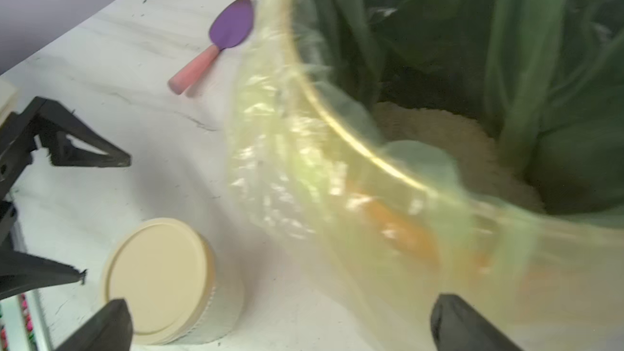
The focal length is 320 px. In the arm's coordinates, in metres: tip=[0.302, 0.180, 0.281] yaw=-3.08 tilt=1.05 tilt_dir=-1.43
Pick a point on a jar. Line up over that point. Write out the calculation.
Jar: at (169, 278)
Where the gripper would land: (318, 346)
Error right in the picture ≈ -0.100 m
Error up in the picture ≈ 0.035 m
Picture right, in the arm's axes = (cos(yaw), sin(yaw)) = (cos(-3.08), sin(-3.08)) = (-0.998, -0.062)
Picture up, in the arm's axes = (-sin(yaw), cos(yaw)) = (0.062, -0.998)
Move = error right * picture right + error up * picture up = -0.100 * (-0.998, -0.062) + 0.035 * (0.062, -0.998) = (0.102, -0.029) m
Goal = tip + move = (0.302, 0.180) + (0.102, -0.029) = (0.404, 0.151) m
Distance to move = sqrt(0.102^2 + (-0.029)^2) = 0.106 m
Lined up to begin with (within 0.02 m)? 0.106 >= 0.02, so no
